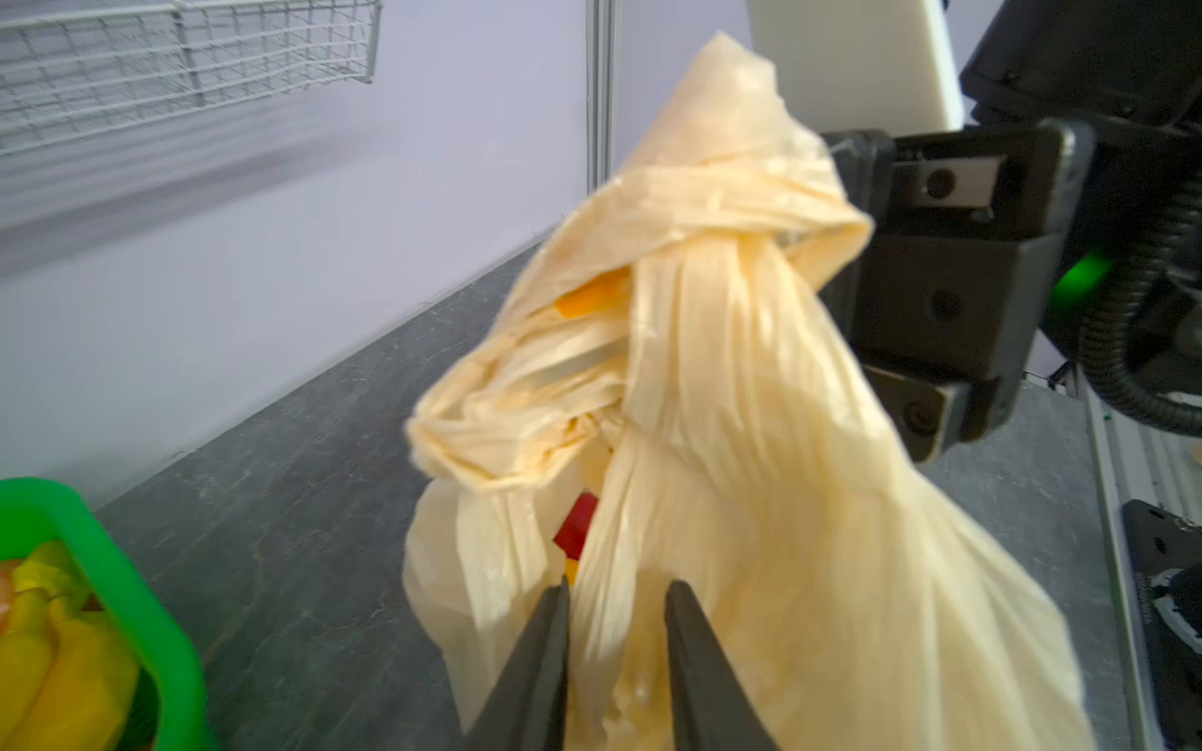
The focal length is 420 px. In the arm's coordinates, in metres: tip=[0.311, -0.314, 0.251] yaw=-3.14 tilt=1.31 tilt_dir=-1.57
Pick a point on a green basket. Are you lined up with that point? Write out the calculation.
Green basket: at (177, 676)
Going straight down, the gripper lands at: (604, 613)
Error right in the picture ≈ -0.200 m
Error up in the picture ≈ 0.024 m, after correcting for the viewing angle (in raw pixels, the point is below the landing spot)
Picture right, in the arm's axes = (cos(yaw), sin(yaw)) = (cos(-3.14), sin(-3.14)) = (-1.000, -0.002)
Picture up, in the arm's axes = (-sin(yaw), cos(yaw)) = (0.002, -1.000)
Move = error right × picture right + error up × picture up = -0.200 × (-1.000, -0.002) + 0.024 × (0.002, -1.000) = (0.200, -0.024) m
Target = tip + move = (0.311, -0.314) + (0.200, -0.024) = (0.511, -0.338) m
Length of the move = √(0.200² + (-0.024)²) = 0.201 m
Lined up (within 0.02 m)? 0.201 ≥ 0.02, so no
